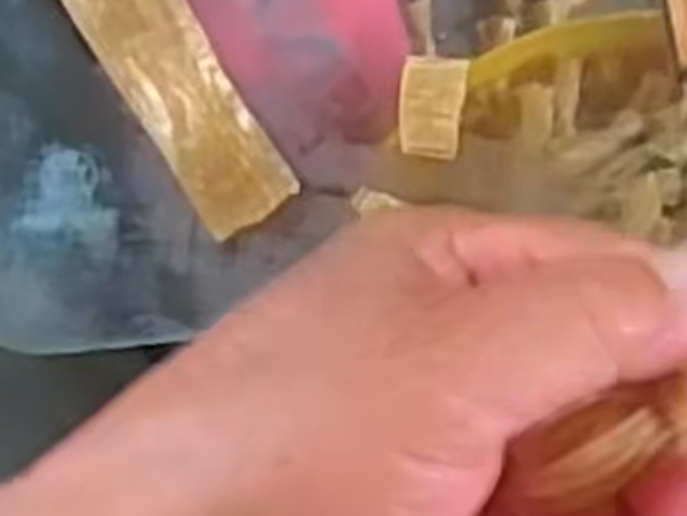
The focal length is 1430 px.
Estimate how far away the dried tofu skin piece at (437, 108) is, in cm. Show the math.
Edges: (437, 56), (425, 160)
True size ≈ 2.6 cm
Size in pixels = √((437 − 425)² + (160 − 56)²) = 105 px
Depth = focal length × true size / size in pixels = 1430 × 2.6 / 105 = 35.4 cm
